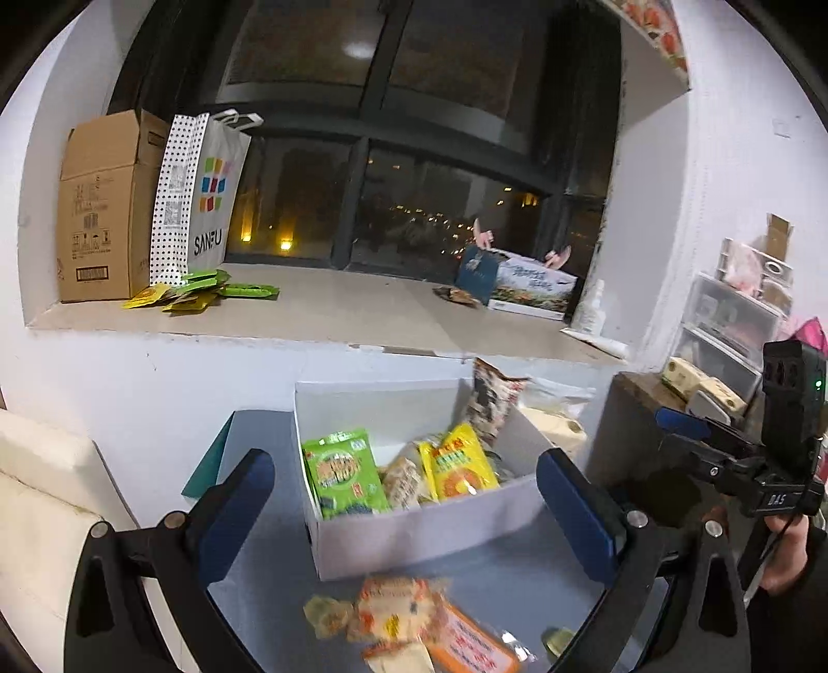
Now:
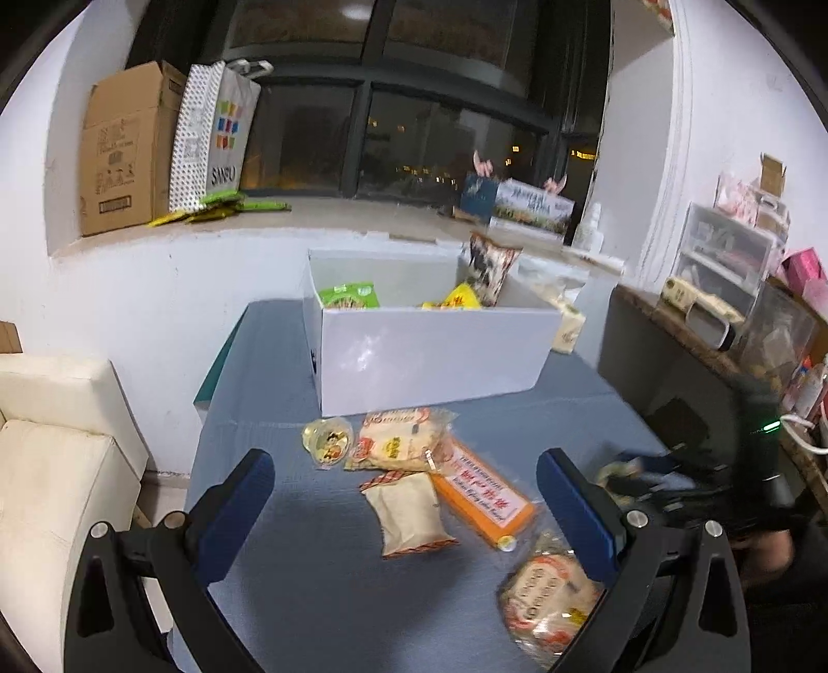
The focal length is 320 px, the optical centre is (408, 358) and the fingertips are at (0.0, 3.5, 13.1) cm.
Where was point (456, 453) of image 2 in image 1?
[451, 618]
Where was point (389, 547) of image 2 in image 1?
out of view
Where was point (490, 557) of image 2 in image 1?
out of view
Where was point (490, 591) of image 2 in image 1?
out of view
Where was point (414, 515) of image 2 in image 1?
out of view
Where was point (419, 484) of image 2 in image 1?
[417, 655]
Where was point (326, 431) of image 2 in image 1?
[328, 613]
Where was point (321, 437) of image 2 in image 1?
[322, 613]
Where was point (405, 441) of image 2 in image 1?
[404, 621]
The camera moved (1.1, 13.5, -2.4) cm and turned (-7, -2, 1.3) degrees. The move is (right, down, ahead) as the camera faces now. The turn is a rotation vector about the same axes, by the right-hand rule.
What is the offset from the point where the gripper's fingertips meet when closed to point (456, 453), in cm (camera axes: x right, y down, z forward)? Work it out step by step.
Match in image 1: (451, 618)
Lens distortion: too large to triangulate
Depth by eye: about 28.3 cm
Right of the camera: about 4.5 cm
Down from the camera: about 8.8 cm
From the fingertips = (right, down, depth) - fingertips = (4.5, 8.8, 28.3) - (0.0, 3.5, 13.1) = (4.5, 5.3, 15.2) cm
Between the fingers? no
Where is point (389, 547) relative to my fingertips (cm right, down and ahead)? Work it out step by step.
Match in image 1: out of view, so can't triangulate
Depth by eye: about 20.0 cm
Right of the camera: about -1.3 cm
Down from the camera: about 13.6 cm
From the fingertips = (right, down, depth) - fingertips = (-1.3, 13.6, 20.0) - (0.0, 3.5, 13.1) = (-1.3, 10.1, 6.9) cm
Between the fingers? no
